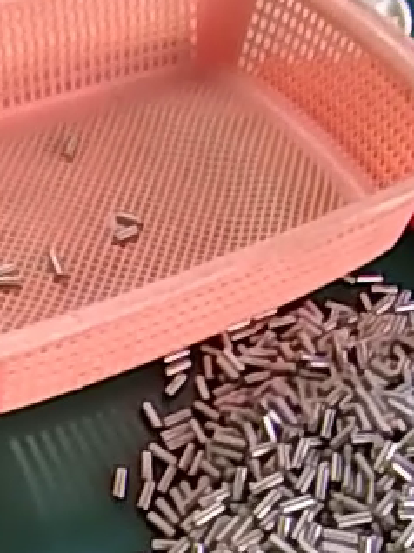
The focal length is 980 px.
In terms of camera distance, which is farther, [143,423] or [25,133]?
[25,133]

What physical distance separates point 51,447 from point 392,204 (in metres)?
0.173

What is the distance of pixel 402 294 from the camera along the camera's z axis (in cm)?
47.2

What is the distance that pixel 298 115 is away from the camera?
1.807ft

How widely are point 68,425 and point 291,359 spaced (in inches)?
3.96

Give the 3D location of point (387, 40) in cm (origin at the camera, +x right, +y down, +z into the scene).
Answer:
(9.0, -11.7, 49.9)

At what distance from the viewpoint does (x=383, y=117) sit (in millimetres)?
498

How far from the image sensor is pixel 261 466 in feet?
1.232

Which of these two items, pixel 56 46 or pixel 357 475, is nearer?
pixel 357 475

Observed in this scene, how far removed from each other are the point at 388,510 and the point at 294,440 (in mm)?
47

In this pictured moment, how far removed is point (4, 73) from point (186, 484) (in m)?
0.245

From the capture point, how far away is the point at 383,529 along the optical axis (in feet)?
1.167

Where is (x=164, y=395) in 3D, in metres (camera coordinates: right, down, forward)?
(-0.018, 0.051, 0.415)

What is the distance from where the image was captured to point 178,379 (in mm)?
421

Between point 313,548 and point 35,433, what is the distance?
0.123m

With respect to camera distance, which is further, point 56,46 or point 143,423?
point 56,46

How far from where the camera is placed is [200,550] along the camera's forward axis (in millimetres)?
358

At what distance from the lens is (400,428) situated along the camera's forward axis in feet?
1.254

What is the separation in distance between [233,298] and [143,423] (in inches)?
2.54

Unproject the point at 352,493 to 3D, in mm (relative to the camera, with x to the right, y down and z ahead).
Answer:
(55, 82, 369)

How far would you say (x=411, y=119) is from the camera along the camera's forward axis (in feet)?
1.578
